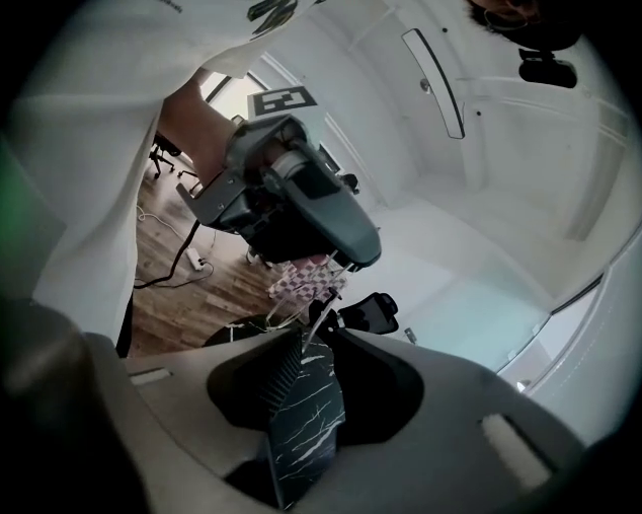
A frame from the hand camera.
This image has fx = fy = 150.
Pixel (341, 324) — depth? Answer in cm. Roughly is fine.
Approximately 138 cm
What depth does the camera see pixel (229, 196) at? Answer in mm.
Approximately 101 mm
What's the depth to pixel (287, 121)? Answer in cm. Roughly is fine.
Approximately 9 cm
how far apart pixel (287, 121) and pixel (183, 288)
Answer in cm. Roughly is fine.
Approximately 128 cm
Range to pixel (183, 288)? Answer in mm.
Approximately 865 mm
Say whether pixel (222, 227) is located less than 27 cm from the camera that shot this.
Yes
